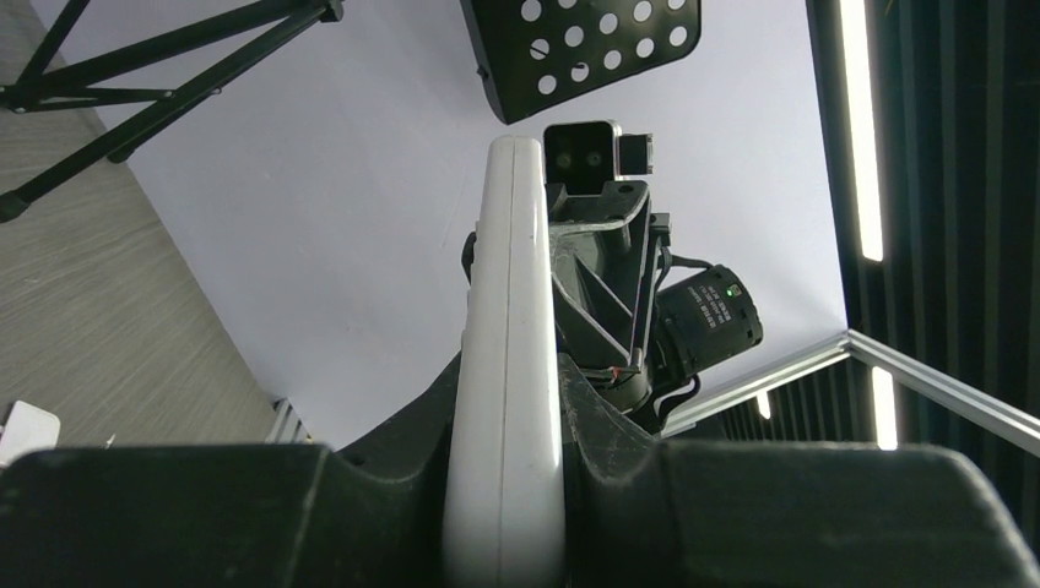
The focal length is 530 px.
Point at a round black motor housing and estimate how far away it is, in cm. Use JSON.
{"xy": [705, 317], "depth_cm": 30.1}
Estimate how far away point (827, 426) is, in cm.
357.0
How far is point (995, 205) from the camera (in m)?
1.852
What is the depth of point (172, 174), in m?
0.651
